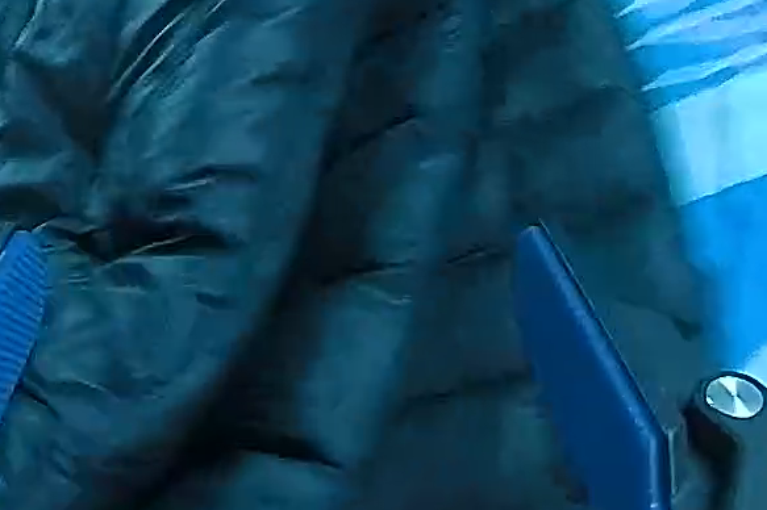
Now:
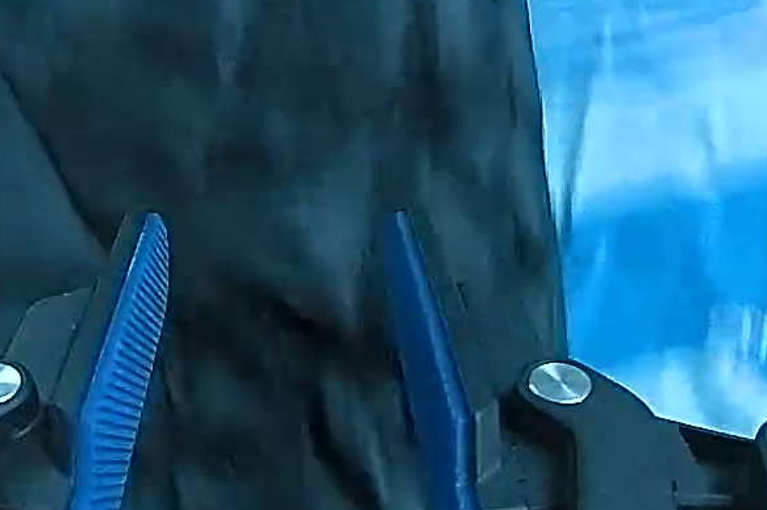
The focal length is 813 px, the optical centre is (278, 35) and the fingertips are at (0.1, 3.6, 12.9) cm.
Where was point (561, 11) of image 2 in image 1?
[691, 2]
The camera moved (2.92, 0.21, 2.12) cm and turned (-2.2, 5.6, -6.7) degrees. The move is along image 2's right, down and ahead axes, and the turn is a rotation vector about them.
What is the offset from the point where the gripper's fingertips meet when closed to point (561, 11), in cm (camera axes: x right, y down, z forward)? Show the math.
Same point in image 1: (691, 2)
Lens distortion: too large to triangulate
Depth by eye ≈ 26.4 cm
Right of the camera ≈ 9.6 cm
Down from the camera ≈ -0.8 cm
From the fingertips = (right, down, depth) − fingertips = (9.6, -0.8, 26.4) − (0.1, 3.6, 12.9) = (9.5, -4.4, 13.5) cm
Between the fingers? no
